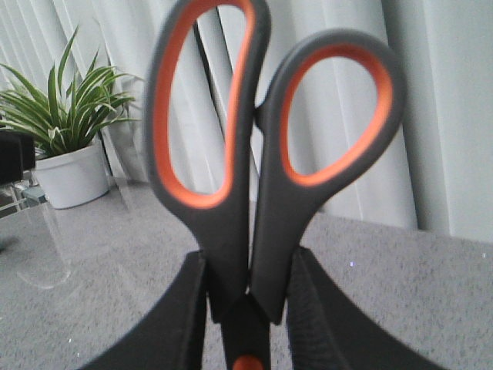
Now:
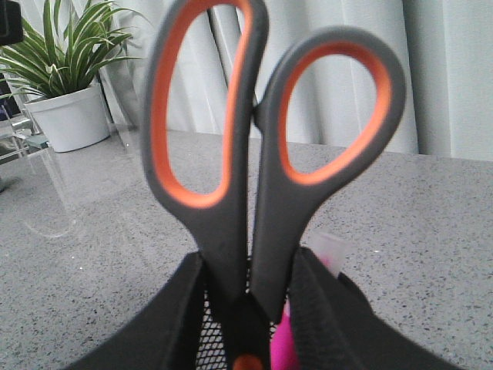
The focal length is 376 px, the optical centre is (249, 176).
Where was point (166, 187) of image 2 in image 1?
moved
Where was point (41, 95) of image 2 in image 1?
[43, 153]
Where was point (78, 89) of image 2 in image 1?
[79, 148]
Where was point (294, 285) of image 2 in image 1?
on the gripper
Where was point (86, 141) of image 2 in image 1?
[85, 197]
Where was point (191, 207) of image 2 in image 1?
moved
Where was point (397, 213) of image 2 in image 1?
[400, 303]
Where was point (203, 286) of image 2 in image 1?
on the gripper
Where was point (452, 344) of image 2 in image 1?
out of view
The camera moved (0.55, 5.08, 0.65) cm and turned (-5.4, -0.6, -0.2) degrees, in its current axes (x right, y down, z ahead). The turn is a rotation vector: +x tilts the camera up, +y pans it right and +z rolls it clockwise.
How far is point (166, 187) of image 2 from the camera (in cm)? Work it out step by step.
Match in image 1: it moved, so can't triangulate
Depth ≈ 10.3 cm
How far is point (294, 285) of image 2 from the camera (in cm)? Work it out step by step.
Match in image 1: it moves with the camera, so can't triangulate
Depth ≈ 10.6 cm
